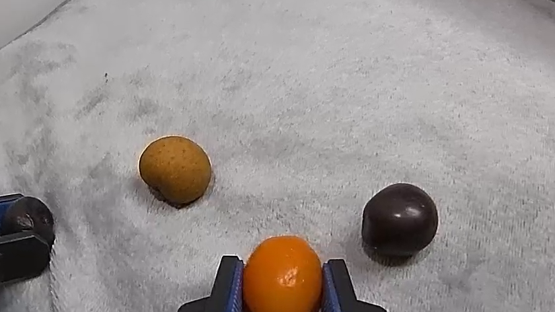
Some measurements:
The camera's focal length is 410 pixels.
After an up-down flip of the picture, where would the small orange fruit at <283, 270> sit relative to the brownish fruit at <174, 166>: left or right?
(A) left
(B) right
(B)

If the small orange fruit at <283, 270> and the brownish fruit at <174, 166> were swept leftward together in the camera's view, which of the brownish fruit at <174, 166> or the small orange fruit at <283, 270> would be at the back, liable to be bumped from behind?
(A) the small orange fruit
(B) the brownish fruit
(A)

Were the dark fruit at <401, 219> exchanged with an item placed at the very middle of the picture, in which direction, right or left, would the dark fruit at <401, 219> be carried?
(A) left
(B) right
(A)

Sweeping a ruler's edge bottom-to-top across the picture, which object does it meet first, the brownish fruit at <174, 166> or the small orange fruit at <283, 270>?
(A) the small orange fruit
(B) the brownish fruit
(A)

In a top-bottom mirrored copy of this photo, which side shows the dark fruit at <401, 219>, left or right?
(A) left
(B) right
(B)

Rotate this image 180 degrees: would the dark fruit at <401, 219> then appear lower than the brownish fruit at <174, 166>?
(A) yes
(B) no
(B)

